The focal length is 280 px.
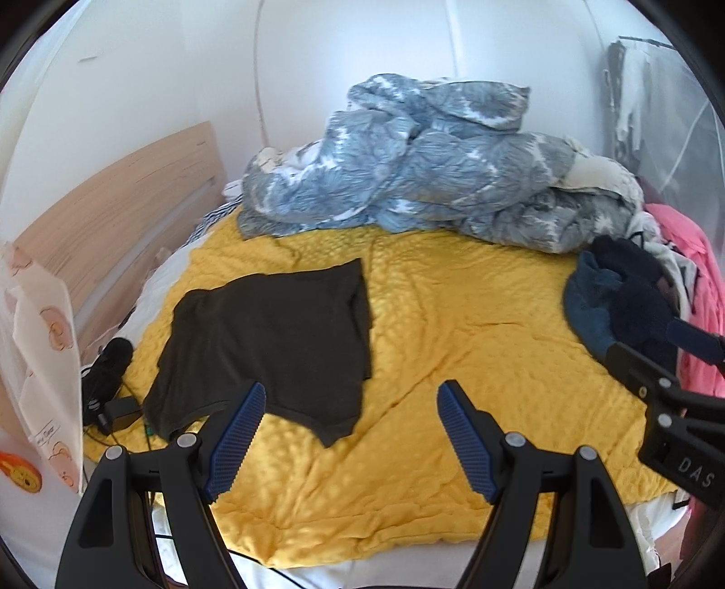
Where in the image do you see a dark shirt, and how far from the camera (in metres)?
[271,345], 0.409 metres

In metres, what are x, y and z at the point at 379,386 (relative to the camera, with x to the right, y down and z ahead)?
(0.037, 0.100, 0.360)

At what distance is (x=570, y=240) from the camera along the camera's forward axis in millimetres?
470

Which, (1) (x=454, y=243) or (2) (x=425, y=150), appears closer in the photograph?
(2) (x=425, y=150)

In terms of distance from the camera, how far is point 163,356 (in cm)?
41.6

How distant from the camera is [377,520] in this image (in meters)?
0.218

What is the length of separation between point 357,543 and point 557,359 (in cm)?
37.9

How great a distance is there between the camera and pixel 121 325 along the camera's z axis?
55.0 cm

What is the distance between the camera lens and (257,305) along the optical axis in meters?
0.453

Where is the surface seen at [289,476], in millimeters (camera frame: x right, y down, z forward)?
(-74, 193, 278)

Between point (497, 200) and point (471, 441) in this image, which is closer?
point (471, 441)

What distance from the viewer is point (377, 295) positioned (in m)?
0.452

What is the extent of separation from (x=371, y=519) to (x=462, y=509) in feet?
0.309

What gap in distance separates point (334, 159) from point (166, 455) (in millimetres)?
449

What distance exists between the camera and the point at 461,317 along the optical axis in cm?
42.9

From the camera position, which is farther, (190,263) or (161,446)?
(190,263)

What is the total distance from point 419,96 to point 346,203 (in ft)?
1.225

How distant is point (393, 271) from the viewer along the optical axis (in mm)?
510
